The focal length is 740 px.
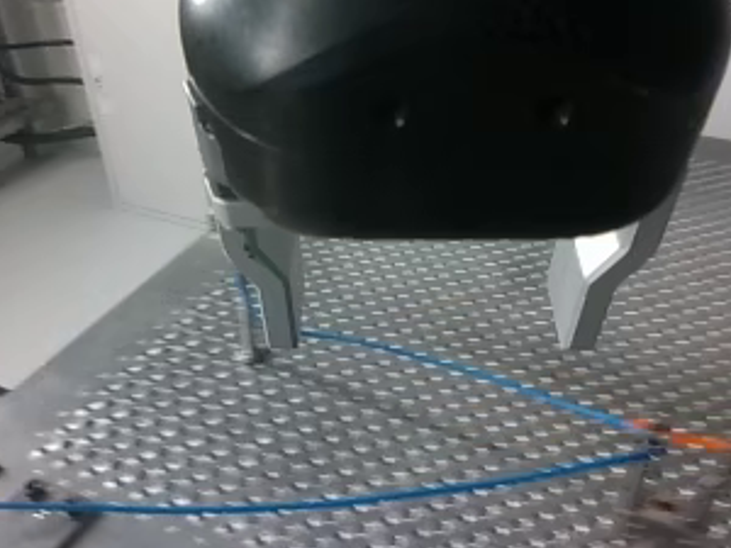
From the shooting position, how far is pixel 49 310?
1706 mm

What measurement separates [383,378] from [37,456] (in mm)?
230

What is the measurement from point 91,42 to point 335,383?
1.511 metres

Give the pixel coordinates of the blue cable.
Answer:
(464, 371)

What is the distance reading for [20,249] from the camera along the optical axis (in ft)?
6.251

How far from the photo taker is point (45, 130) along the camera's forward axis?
2240mm

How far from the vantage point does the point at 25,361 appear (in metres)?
1.578

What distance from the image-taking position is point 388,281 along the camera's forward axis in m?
0.615

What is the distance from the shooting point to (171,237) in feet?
6.359

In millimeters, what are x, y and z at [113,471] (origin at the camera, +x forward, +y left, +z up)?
(459, 156, -122)

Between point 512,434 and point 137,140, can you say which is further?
point 137,140

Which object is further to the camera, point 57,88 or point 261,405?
point 57,88

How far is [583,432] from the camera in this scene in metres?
0.478

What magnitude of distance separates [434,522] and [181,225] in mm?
1665

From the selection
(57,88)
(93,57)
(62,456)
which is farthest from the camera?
(57,88)

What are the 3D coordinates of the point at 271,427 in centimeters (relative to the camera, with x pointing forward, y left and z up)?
(48.6, 6.2, -10.1)

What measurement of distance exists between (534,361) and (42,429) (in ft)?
1.112

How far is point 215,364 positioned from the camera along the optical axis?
1.763 feet
